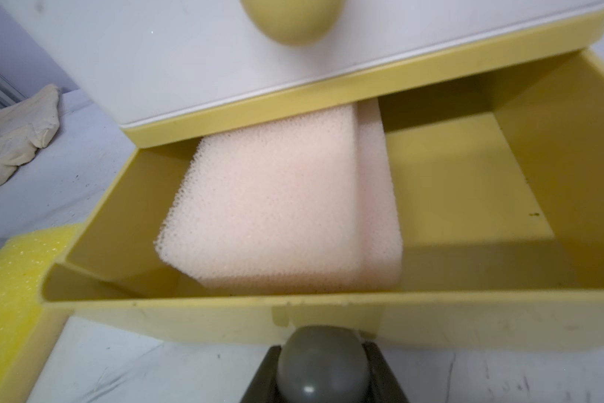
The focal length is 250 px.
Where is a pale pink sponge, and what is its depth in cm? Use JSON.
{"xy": [276, 198], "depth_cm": 8.6}
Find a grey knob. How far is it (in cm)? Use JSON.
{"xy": [321, 380], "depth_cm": 6.6}
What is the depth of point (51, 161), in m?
0.29
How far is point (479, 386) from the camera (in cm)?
9.4
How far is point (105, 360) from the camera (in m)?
0.14
